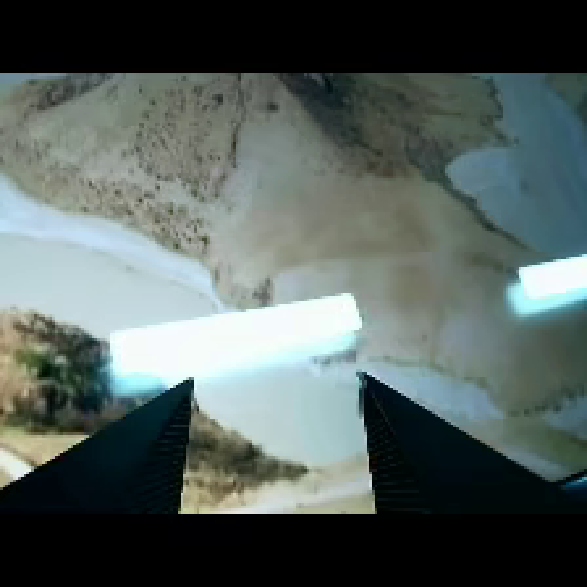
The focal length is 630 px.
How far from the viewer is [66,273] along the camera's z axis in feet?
1.466

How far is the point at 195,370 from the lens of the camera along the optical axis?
1.495ft

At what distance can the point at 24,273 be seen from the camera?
17.24 inches

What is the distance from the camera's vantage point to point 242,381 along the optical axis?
46.5cm

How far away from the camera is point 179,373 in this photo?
0.452 metres

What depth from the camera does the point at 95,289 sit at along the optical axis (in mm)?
450

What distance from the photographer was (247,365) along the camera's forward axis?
0.470 metres

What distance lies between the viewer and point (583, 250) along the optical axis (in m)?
0.624

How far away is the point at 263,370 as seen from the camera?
47.3 centimetres
